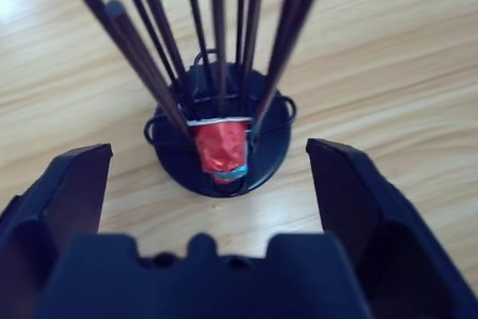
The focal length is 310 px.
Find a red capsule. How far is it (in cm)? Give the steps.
Pixel: (221, 149)
Endpoints: (197, 152), (247, 150)
Span in pixels = √((247 - 197)² + (152 - 150)²) = 50 px
Actual span ≈ 2.5 cm
Distance from the camera = focal length · actual span / span in pixels = 310 · 2.5 / 50 = 15.5 cm
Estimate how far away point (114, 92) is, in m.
0.269
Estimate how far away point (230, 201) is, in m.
0.248
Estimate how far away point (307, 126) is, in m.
0.251
